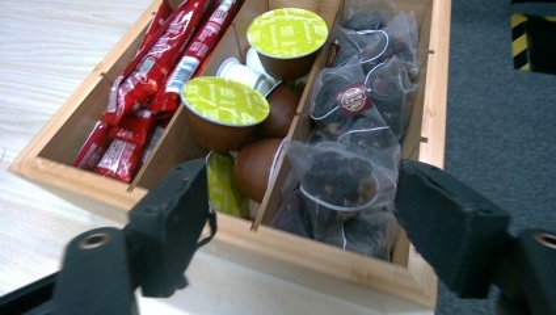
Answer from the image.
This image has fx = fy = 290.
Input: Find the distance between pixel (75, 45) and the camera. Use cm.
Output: About 33.9 centimeters.
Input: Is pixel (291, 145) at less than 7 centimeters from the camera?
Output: Nope.
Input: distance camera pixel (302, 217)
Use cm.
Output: Roughly 16.4 centimeters from the viewpoint.
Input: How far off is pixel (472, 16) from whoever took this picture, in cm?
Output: Close to 123.6 centimeters.
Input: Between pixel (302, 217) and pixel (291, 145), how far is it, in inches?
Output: I get 1.6 inches.
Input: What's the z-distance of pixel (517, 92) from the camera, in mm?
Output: About 1012 millimeters from the camera.
